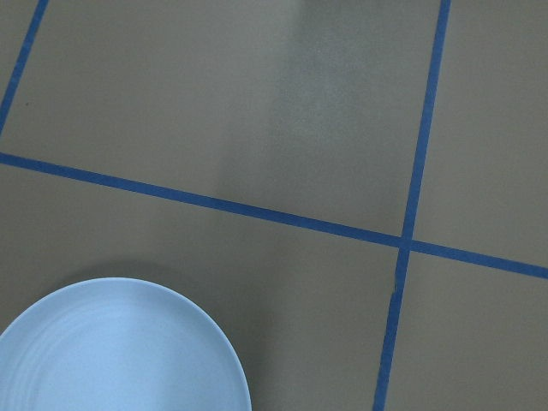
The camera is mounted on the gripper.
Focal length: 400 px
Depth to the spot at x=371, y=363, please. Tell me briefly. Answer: Maybe 34.7cm.
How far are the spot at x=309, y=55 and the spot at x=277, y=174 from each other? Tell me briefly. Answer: About 12.6cm.
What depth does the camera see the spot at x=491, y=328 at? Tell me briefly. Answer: I'd estimate 35.2cm.
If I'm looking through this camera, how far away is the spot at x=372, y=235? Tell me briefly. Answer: It's 36.5cm away.
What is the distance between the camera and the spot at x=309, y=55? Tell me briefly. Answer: About 39.4cm.
